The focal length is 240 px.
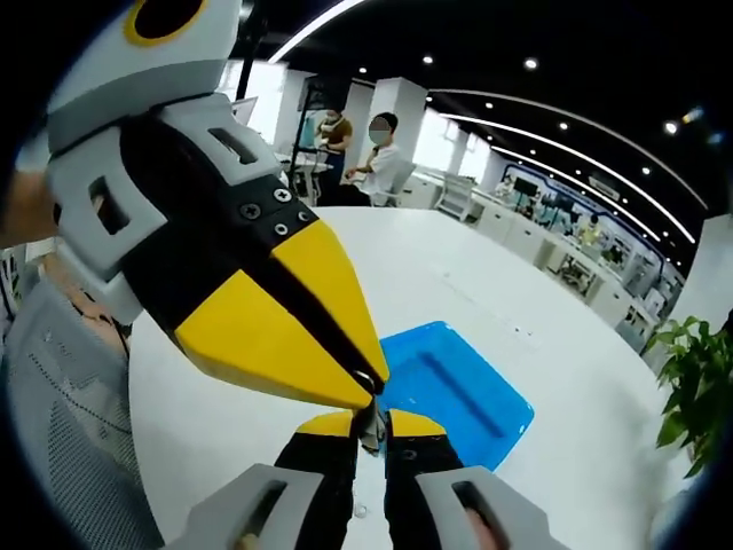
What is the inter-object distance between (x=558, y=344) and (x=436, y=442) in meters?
0.506

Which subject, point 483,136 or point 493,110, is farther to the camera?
point 483,136

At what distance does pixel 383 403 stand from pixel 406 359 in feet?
0.237

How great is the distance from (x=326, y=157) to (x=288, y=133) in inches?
80.03

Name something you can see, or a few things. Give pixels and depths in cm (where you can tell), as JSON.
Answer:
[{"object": "blue container", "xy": [458, 389], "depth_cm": 26.1}, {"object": "tweezers", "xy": [370, 426]}]

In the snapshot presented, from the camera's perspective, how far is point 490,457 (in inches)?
6.48

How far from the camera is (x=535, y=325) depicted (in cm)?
43.3

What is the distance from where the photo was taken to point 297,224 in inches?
2.40

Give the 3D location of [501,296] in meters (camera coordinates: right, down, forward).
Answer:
(0.308, 0.014, 0.508)

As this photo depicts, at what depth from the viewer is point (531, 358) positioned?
34.3cm

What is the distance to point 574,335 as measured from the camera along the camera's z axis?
44.3 centimetres

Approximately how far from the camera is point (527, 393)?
27.6 centimetres

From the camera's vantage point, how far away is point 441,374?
279 mm

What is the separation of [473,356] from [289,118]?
4340 mm

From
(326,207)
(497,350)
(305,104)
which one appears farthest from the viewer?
(305,104)

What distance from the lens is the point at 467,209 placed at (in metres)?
2.414

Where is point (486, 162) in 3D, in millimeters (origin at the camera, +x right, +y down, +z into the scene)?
(2879, -3163, 4877)

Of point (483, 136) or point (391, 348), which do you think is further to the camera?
point (483, 136)
